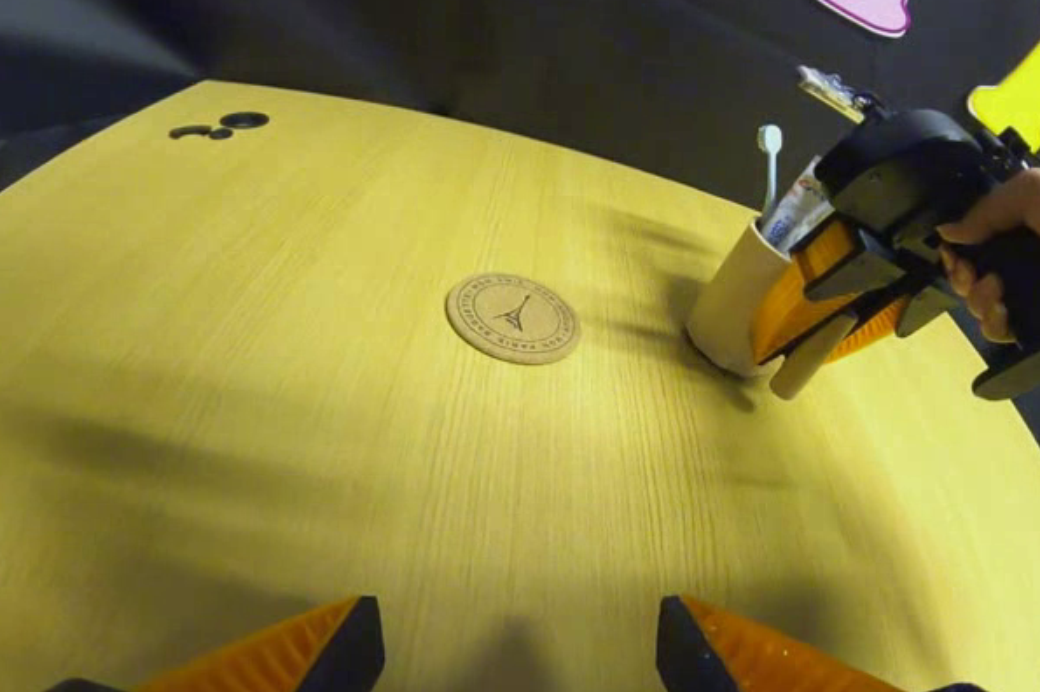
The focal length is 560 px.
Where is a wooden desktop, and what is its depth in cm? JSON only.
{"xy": [198, 420], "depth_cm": 23.3}
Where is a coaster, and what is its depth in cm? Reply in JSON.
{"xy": [513, 318], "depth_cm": 36.0}
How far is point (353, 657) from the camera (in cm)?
11.9
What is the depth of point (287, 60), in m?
0.53
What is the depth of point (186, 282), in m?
0.30
